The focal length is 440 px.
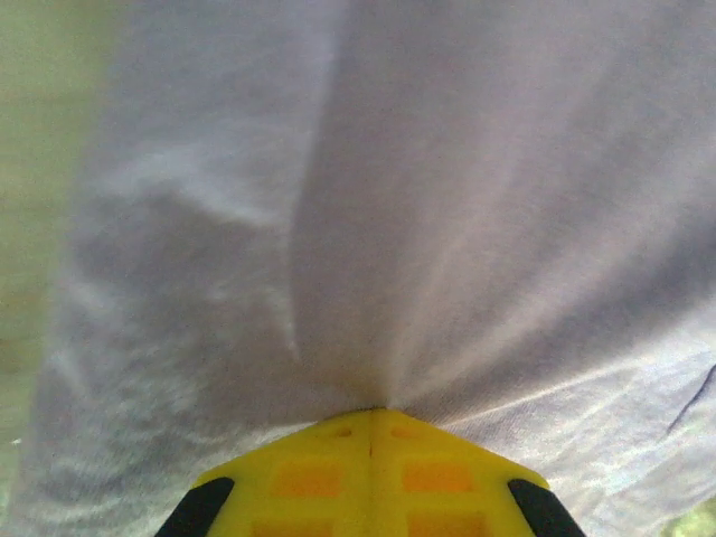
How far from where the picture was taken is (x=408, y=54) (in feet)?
0.165

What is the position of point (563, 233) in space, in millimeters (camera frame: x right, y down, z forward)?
(34, -6, 75)

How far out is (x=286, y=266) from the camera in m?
0.063

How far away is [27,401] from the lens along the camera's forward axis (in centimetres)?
6.4

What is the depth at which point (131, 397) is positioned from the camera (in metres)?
0.070

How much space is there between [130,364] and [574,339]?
0.086 meters

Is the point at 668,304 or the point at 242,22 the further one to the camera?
the point at 668,304

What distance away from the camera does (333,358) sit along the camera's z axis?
0.078 metres

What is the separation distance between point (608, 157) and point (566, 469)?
9.9 centimetres

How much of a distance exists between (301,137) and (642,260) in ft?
0.234

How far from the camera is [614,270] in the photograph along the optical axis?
0.278 ft

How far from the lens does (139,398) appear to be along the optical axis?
70 millimetres

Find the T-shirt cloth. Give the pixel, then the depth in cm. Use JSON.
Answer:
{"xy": [448, 224], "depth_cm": 6.7}

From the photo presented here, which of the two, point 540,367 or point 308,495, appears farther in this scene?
point 540,367

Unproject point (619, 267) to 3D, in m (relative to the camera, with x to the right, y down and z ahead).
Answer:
(0.050, 0.000, 0.085)

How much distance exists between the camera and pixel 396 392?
0.292 ft

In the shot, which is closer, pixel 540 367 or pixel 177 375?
pixel 177 375
